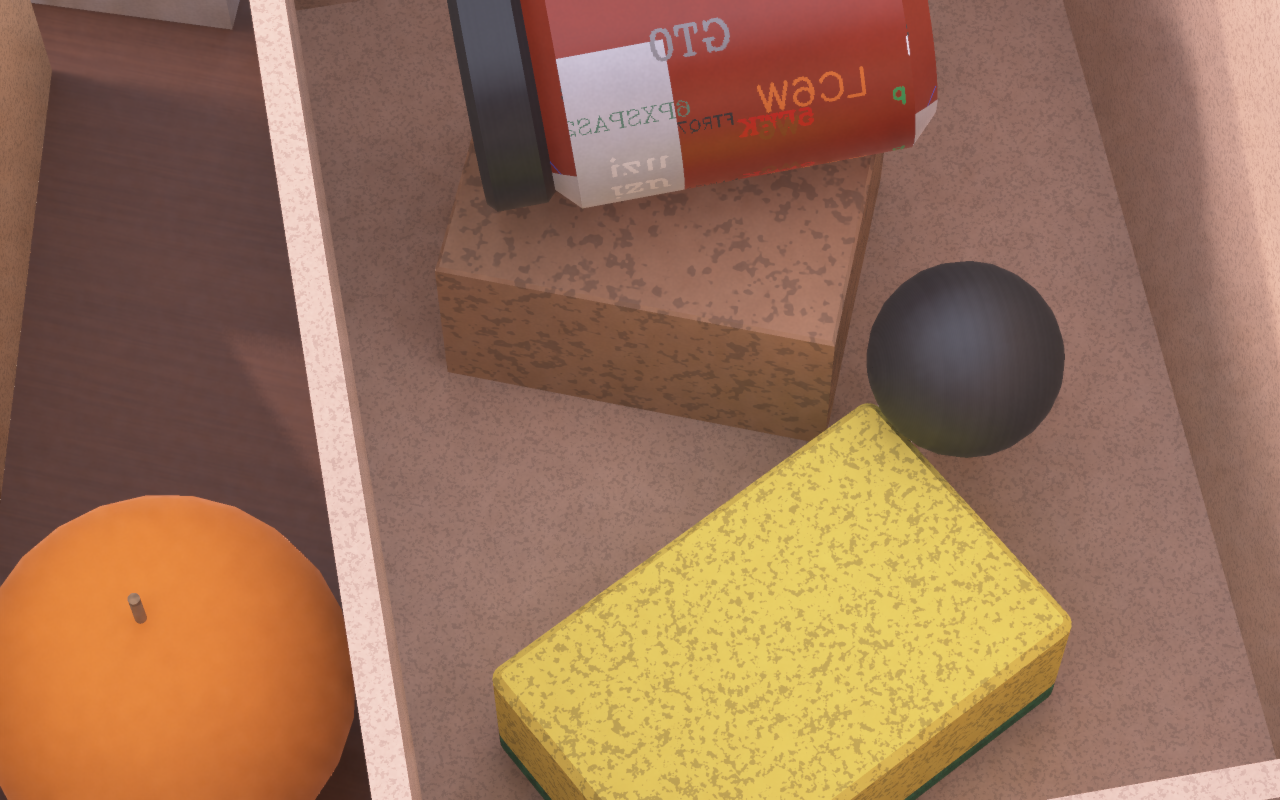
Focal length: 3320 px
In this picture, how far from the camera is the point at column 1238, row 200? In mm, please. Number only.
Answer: 687
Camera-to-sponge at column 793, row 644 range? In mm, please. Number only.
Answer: 701
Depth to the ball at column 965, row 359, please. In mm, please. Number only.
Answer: 700
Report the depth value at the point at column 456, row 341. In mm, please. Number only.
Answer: 759
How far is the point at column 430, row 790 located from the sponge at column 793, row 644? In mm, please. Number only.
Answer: 90
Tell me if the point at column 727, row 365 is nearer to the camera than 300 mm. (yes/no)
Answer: No.
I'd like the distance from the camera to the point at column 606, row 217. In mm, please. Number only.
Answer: 734
